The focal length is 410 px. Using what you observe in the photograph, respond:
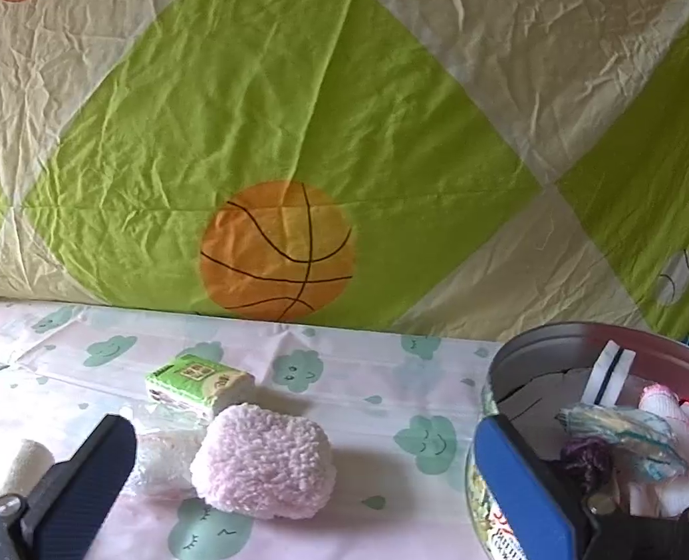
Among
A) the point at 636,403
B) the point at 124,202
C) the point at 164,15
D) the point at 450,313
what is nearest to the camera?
the point at 636,403

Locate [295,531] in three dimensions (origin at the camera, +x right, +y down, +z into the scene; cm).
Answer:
(-2.3, 13.0, 18.1)

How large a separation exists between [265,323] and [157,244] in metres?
0.135

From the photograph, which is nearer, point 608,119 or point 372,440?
point 372,440

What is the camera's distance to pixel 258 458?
0.186m

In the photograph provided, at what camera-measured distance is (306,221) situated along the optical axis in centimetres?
35.4

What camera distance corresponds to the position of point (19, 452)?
0.162m

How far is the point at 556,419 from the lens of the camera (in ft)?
0.908

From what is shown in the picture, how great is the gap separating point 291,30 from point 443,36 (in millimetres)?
127

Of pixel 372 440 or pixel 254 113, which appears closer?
pixel 372 440

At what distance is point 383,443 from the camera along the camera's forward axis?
0.847ft

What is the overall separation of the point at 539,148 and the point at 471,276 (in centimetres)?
14.1

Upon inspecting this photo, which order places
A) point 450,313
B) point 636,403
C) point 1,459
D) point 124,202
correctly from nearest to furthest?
point 1,459
point 636,403
point 124,202
point 450,313

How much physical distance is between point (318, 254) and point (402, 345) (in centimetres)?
11.9

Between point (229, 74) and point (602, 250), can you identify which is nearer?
point (229, 74)

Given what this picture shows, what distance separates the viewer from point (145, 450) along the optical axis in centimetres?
19.8

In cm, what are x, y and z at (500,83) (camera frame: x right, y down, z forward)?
(13.8, -16.9, 30.5)

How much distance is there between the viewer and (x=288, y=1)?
0.940 feet

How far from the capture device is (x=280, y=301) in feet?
1.308

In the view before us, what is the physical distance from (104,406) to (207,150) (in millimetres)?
232

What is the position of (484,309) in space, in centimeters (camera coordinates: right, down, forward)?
(14.6, 2.9, 40.6)

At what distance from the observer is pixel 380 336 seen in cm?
40.0

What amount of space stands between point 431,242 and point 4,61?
1.695 ft
